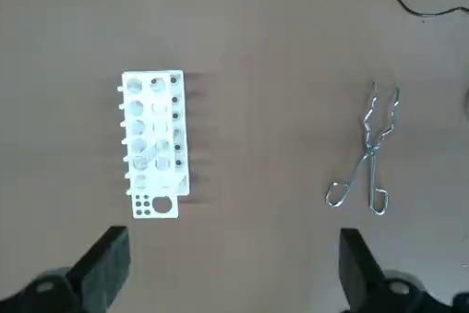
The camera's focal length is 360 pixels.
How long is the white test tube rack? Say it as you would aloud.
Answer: Two hundred twenty-one millimetres
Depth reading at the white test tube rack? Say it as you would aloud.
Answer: Five hundred thirty-four millimetres
